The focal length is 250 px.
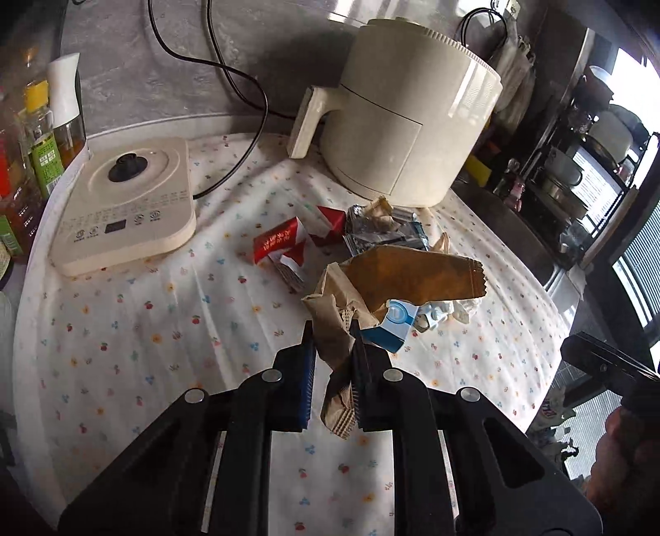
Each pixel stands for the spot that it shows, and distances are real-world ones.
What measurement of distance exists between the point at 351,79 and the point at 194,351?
0.360 m

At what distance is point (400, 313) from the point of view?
0.653 feet

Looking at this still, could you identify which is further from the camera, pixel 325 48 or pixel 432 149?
pixel 325 48

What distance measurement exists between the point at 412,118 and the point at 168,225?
0.928 feet

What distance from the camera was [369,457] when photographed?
14.3cm

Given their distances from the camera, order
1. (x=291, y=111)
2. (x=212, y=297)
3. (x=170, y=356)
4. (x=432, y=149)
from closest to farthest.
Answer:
1. (x=170, y=356)
2. (x=212, y=297)
3. (x=432, y=149)
4. (x=291, y=111)

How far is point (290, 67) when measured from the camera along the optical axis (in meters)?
0.330

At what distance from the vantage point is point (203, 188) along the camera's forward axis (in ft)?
0.910

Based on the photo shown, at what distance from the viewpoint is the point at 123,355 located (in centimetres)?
13.7

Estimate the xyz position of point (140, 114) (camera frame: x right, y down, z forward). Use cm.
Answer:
(-30.0, -23.8, 26.3)

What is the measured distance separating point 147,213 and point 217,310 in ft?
0.402

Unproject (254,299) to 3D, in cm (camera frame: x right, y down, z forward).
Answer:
(-6.4, 3.0, 20.8)

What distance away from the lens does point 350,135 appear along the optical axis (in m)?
0.305

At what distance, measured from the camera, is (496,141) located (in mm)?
613

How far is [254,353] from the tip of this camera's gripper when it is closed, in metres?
0.080

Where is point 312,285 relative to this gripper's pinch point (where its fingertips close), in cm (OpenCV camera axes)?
(-1.5, -1.5, 10.1)

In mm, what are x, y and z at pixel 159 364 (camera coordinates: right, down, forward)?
(-126, 74, 145)

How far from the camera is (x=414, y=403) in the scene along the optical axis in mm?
63

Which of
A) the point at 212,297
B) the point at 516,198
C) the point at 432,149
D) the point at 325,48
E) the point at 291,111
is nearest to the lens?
the point at 212,297

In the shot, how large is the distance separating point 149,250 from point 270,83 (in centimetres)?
33.6

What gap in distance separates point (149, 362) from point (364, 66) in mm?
383

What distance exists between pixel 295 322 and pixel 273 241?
7.5 cm

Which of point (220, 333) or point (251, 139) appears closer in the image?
point (220, 333)

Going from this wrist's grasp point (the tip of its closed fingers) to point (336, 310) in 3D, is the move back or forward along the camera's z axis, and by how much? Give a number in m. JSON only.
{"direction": "back", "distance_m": 0.029}

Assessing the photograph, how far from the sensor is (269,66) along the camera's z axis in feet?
1.030

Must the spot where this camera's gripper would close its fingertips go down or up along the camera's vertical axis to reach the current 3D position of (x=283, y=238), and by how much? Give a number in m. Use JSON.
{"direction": "up", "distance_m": 0.059}

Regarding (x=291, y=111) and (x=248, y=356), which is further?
(x=291, y=111)
